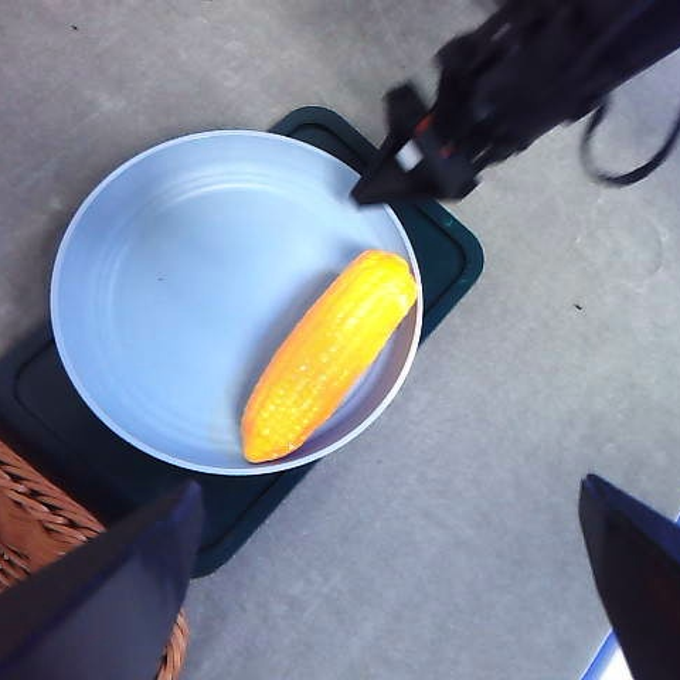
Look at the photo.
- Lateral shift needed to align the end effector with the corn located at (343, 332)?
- 3cm left to line up with the corn located at (343, 332).
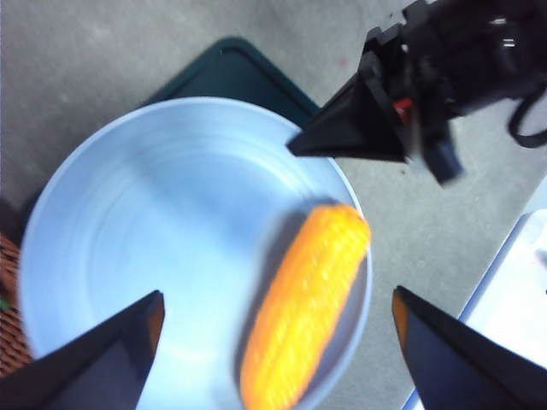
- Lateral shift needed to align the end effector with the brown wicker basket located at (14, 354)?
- 20cm left to line up with the brown wicker basket located at (14, 354).
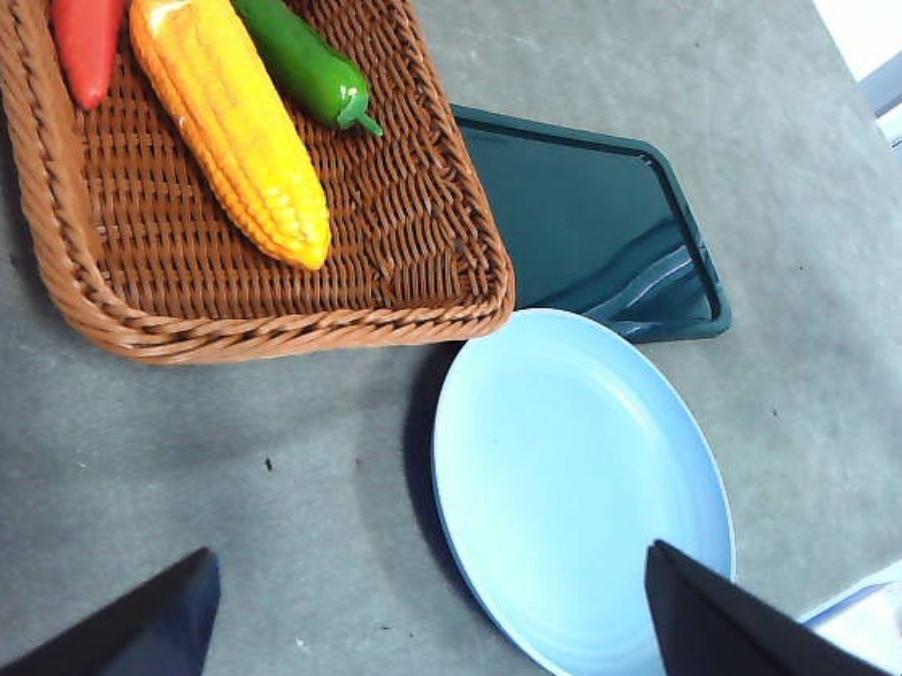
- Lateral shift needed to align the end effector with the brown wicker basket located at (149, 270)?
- 12cm left to line up with the brown wicker basket located at (149, 270).
